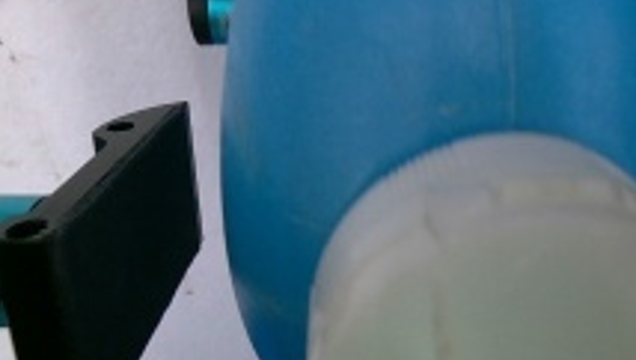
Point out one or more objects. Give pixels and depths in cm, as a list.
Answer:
- bottle [462, 4]: 7.2 cm
- white cap [527, 340]: 5.7 cm

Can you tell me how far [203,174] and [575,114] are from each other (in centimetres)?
21.9

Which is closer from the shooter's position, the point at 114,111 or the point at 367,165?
the point at 367,165

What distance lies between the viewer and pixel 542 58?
0.237 feet

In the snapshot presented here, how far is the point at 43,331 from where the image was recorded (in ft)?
0.240

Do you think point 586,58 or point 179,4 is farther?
point 179,4

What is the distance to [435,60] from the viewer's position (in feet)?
0.240

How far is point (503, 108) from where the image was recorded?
7.3 centimetres

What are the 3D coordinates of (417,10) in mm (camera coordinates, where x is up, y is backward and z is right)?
(20, -73, 12)

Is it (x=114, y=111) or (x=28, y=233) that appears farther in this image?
(x=114, y=111)

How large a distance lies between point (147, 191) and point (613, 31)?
0.064 m

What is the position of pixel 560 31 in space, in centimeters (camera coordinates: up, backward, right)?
(1.7, -7.2, 2.8)

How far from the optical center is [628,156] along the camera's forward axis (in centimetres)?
7.5

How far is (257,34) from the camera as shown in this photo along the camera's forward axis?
0.081 metres

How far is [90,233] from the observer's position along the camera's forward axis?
0.076 metres

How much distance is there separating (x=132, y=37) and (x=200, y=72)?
0.095ft

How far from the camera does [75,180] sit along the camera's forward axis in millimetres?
83

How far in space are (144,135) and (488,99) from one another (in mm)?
48
